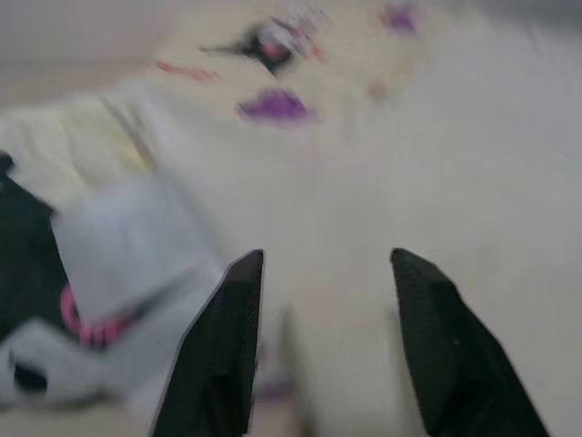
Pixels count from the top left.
Q1. Estimate, in the real 3D scene, the distance from the point at (x=115, y=286) to the point at (x=70, y=180).
A1. 8.6 centimetres

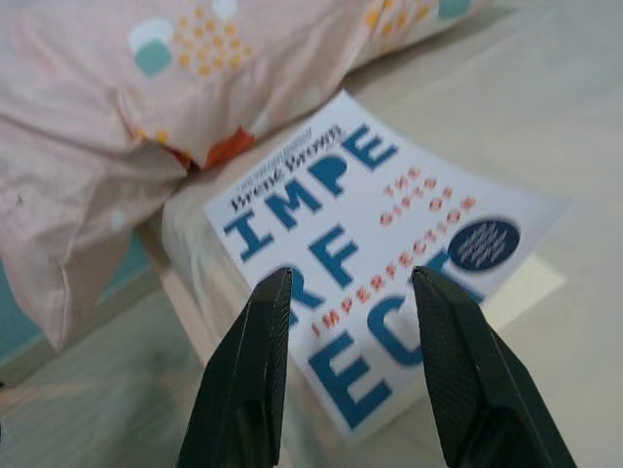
Q2. Estimate, in the real 3D scene, the distance from the point at (x=329, y=62) to the point at (x=570, y=66).
A2. 22.3 centimetres

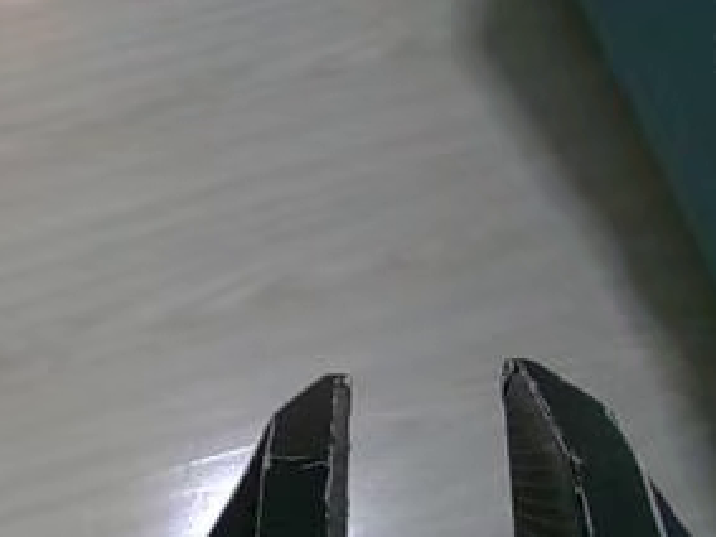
Q3. Estimate, in the real 3D scene, the distance from the point at (x=460, y=6) to the point at (x=583, y=276).
A3. 26.8 centimetres

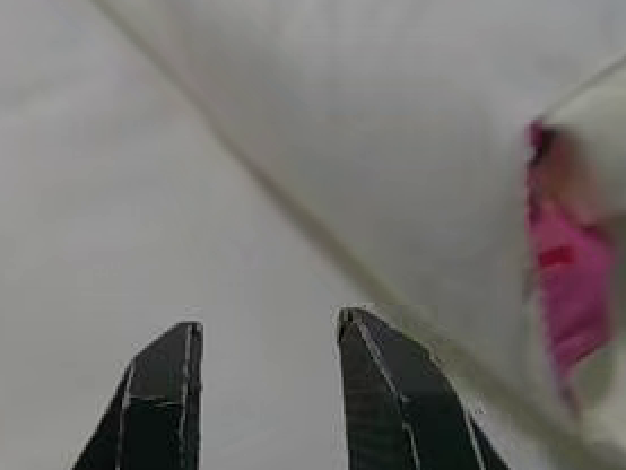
Q4. Estimate, in the real 3D scene, the distance from the point at (x=590, y=389) to the point at (x=19, y=306).
A4. 15.2 centimetres

